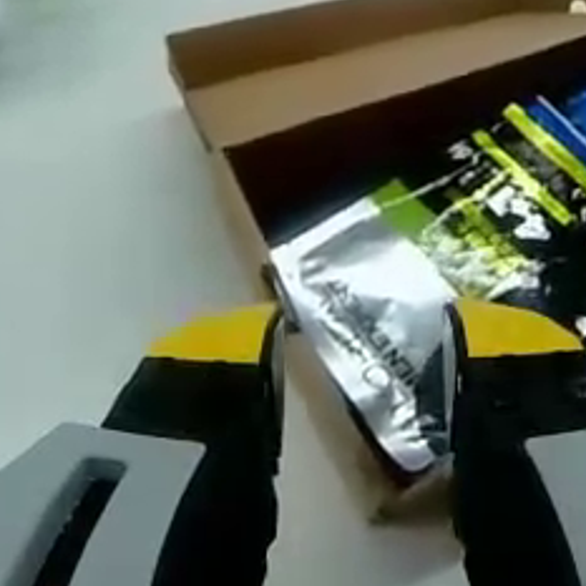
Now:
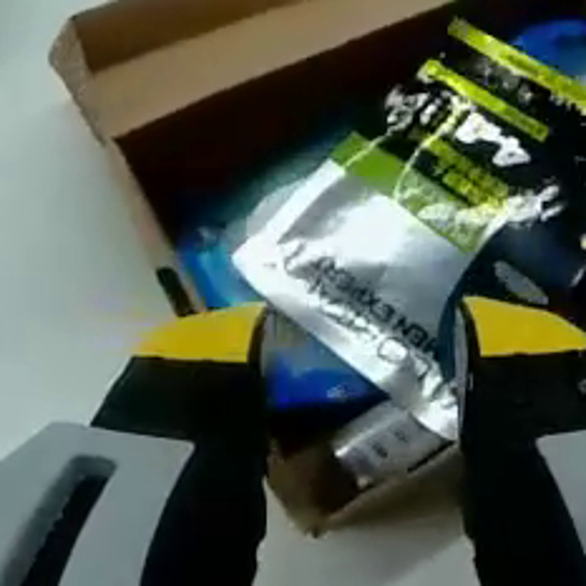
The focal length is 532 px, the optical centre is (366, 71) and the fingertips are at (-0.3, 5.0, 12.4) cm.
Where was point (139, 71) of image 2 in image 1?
[233, 93]
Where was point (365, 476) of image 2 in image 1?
[418, 463]
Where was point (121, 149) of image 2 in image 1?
[228, 159]
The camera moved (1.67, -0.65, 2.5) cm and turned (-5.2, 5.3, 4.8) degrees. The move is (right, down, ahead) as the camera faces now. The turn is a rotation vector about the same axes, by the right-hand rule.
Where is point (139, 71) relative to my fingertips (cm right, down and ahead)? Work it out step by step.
Match in image 1: (233, 93)
Lens distortion: too large to triangulate
Depth ≈ 27.6 cm
Right of the camera ≈ -12.6 cm
Down from the camera ≈ 0.0 cm
From the fingertips = (right, down, depth) - fingertips = (-12.6, 0.0, 27.6) - (-0.3, 5.0, 12.4) = (-12.3, -5.0, 15.2) cm
Is that point where the fingertips would close? no
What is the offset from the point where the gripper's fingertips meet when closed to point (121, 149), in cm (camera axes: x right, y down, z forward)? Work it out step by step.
Match in image 1: (228, 159)
Lens distortion: too large to triangulate
Depth ≈ 18.8 cm
Right of the camera ≈ -9.4 cm
Down from the camera ≈ 3.0 cm
From the fingertips = (right, down, depth) - fingertips = (-9.4, 3.0, 18.8) - (-0.3, 5.0, 12.4) = (-9.1, -2.0, 6.4) cm
Is that point where the fingertips would close? no
